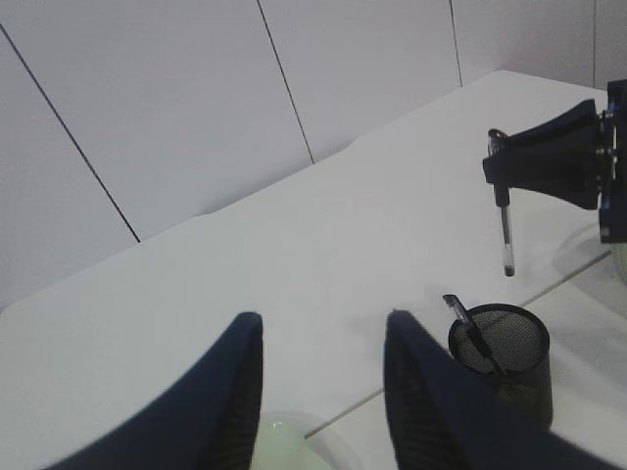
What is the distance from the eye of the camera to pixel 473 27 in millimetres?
1078

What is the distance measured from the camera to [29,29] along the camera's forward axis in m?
0.760

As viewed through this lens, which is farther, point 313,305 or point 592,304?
point 313,305

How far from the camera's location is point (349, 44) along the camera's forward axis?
97.7 cm

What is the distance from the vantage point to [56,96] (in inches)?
32.12

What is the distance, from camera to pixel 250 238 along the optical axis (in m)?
0.874

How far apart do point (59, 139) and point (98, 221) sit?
6.77 inches

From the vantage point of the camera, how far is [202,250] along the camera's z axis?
89.4cm

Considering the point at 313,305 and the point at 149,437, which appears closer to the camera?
the point at 149,437

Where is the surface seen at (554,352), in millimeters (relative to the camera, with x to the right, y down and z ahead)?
(251, 139, 510)

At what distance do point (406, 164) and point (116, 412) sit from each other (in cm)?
63.1

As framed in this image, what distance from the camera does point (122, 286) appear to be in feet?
2.865

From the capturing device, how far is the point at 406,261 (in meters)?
0.695

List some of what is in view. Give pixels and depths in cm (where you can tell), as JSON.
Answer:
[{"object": "holder", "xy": [501, 355], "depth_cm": 45.1}, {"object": "held pen", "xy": [506, 229]}]

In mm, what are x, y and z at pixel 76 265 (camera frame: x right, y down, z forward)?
(-468, 91, 958)

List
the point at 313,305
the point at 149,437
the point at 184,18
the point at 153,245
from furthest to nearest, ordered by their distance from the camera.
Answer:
the point at 153,245
the point at 184,18
the point at 313,305
the point at 149,437

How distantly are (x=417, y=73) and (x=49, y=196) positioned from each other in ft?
2.582
